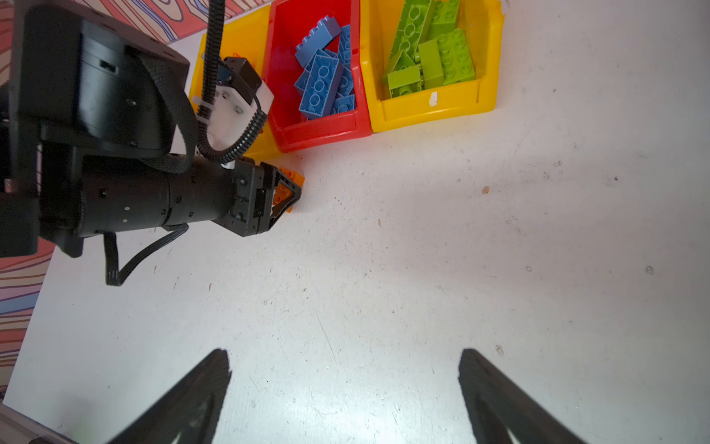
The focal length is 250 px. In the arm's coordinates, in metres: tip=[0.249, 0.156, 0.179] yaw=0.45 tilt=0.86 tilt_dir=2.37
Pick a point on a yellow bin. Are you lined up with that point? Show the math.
Yellow bin: pixel (467, 97)
Going straight down, the gripper lands at: (402, 331)
Error right in the picture ≈ 0.084 m
Error up in the picture ≈ 0.199 m
Picture right, in the arm's axes = (cos(yaw), sin(yaw)) = (cos(0.45), sin(0.45)) = (0.900, 0.435)
Picture up, in the arm's axes = (-sin(yaw), cos(yaw)) = (-0.435, 0.900)
Move = error right × picture right + error up × picture up = 0.084 × (0.900, 0.435) + 0.199 × (-0.435, 0.900) = (-0.011, 0.216) m
Goal = tip + move = (0.249, 0.156) + (-0.011, 0.216) = (0.238, 0.372) m
Length of the move = √((-0.011)² + 0.216²) = 0.216 m
Lined up (within 0.02 m)? 0.216 ≥ 0.02, so no
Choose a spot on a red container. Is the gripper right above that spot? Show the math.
Red container: pixel (297, 16)
Going straight down, the gripper lands at: (402, 331)
Error right in the picture ≈ -0.097 m
Error up in the picture ≈ 0.365 m
Picture right, in the arm's axes = (cos(yaw), sin(yaw)) = (cos(0.45), sin(0.45)) = (0.900, 0.435)
Picture up, in the arm's axes = (-sin(yaw), cos(yaw)) = (-0.435, 0.900)
Move = error right × picture right + error up × picture up = -0.097 × (0.900, 0.435) + 0.365 × (-0.435, 0.900) = (-0.246, 0.286) m
Goal = tip + move = (0.249, 0.156) + (-0.246, 0.286) = (0.003, 0.442) m
Length of the move = √((-0.246)² + 0.286²) = 0.377 m
Lined up (within 0.02 m)? 0.377 ≥ 0.02, so no
